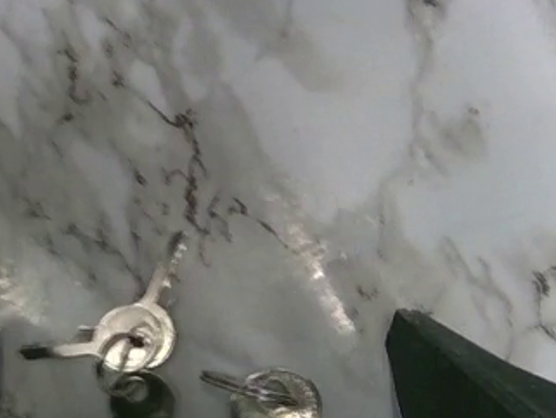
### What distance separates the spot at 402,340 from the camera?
14.6 centimeters.

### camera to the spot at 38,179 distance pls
15.9 centimeters.

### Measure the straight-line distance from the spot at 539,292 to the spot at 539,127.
3.8 centimeters.

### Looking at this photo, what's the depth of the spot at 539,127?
16.5 centimeters.

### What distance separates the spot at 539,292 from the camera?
15.8 centimeters.

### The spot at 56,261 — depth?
15.6 centimeters.

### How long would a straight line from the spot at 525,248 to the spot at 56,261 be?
10.8 centimeters.

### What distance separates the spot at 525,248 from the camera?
16.0 centimeters.

